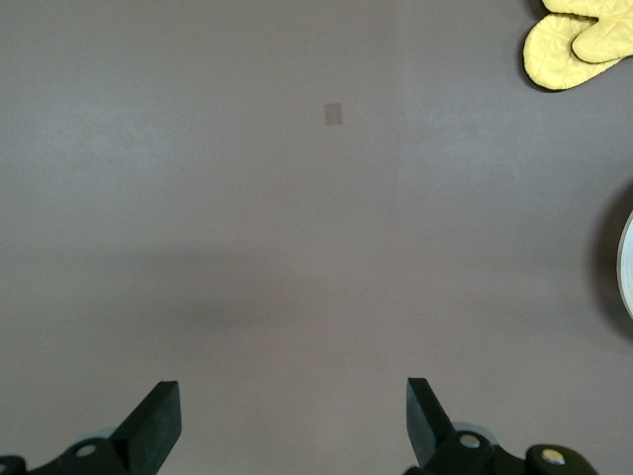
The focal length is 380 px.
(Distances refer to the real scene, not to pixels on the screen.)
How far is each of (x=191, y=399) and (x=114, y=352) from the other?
14.4 cm

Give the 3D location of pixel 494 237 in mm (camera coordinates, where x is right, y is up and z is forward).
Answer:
(255, 6, 558)

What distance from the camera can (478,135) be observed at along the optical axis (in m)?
0.539

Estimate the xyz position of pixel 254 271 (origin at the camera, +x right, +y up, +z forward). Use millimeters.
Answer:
(-98, -45, 580)

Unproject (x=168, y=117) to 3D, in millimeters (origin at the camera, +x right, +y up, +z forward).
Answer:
(-219, 181, 554)

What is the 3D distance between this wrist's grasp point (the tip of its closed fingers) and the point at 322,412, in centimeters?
49.2

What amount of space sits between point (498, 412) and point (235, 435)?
0.422 meters

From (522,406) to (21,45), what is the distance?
921mm

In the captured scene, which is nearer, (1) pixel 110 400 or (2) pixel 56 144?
(2) pixel 56 144

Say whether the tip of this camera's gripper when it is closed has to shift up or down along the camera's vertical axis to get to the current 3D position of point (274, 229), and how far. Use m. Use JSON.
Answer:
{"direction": "up", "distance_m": 0.081}

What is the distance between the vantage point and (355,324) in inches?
23.03

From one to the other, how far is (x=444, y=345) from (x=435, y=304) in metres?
0.068

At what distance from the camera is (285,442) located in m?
0.620

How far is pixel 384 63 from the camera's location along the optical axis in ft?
1.742

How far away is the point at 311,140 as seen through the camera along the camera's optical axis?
1.804ft

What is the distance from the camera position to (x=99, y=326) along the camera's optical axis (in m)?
0.605

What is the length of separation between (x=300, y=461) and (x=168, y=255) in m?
0.395

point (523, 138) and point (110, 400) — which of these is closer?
point (523, 138)

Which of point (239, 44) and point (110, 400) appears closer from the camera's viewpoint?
point (239, 44)

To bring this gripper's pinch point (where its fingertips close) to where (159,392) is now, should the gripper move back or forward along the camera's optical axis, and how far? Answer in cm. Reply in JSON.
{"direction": "back", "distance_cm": 2.5}

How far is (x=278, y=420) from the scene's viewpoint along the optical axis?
0.615 meters

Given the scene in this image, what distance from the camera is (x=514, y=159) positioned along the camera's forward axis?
0.542 m

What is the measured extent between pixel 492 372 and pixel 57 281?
27.23 inches

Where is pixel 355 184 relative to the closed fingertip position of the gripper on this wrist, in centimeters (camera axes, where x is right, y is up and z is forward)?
(6.2, 14.5, 39.1)

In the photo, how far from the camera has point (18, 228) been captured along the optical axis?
587 millimetres
